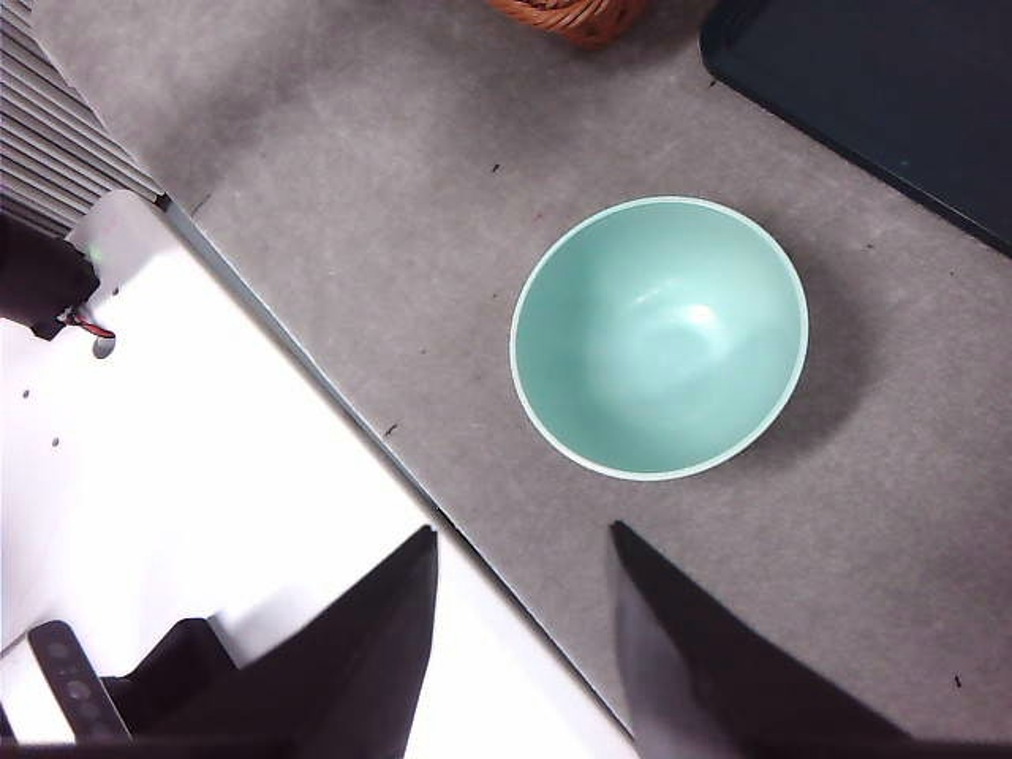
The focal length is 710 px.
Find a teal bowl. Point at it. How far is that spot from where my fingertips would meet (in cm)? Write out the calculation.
Where the fingertips would meet: at (524, 548), depth ≈ 12.3 cm
Teal bowl: at (658, 336), depth ≈ 34.0 cm
Ahead = object depth - fingertip depth = 34.0 - 12.3 = 21.7 cm
Right of the fingertips ≈ 6.6 cm
Down from the fingertips ≈ -5.0 cm
Total distance = sqrt(ahead^2 + right^2 + down^2) = sqrt(21.7^2 + 6.6^2 + (-5.0)^2) = 23.2 cm
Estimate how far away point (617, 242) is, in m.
0.320
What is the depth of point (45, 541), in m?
0.441
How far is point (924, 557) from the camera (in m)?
0.281
